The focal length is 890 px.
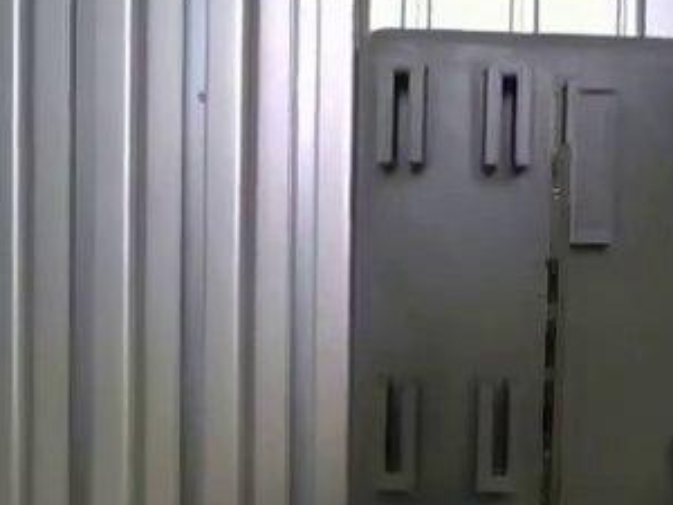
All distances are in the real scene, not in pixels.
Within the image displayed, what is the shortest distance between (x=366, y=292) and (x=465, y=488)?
79 millimetres

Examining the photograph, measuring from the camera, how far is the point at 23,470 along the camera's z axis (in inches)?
13.31

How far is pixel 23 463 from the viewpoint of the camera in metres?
0.338

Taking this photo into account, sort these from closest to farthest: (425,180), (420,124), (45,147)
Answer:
(420,124) < (425,180) < (45,147)

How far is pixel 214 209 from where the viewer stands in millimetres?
330

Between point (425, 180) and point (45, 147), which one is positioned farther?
point (45, 147)

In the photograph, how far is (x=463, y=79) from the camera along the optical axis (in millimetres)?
314

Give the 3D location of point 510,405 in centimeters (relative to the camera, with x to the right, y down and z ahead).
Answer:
(6.1, 5.4, 30.6)

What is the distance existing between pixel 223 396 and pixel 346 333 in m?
0.050

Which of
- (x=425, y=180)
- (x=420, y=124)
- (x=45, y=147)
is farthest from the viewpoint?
(x=45, y=147)

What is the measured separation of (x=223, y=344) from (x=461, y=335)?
86 millimetres

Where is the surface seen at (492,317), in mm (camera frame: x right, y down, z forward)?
(56, 23, 313)

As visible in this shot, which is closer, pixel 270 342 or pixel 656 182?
pixel 656 182

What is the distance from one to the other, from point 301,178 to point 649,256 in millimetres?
129

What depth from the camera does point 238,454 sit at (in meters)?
0.329

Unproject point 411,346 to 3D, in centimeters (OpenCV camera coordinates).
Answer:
(2.7, 3.4, 31.7)

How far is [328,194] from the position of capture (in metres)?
0.326

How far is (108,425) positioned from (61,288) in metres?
0.052

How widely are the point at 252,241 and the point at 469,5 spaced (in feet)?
0.382

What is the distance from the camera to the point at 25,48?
1.110 feet

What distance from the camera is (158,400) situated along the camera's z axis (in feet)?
1.089

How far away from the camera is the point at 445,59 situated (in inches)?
12.38
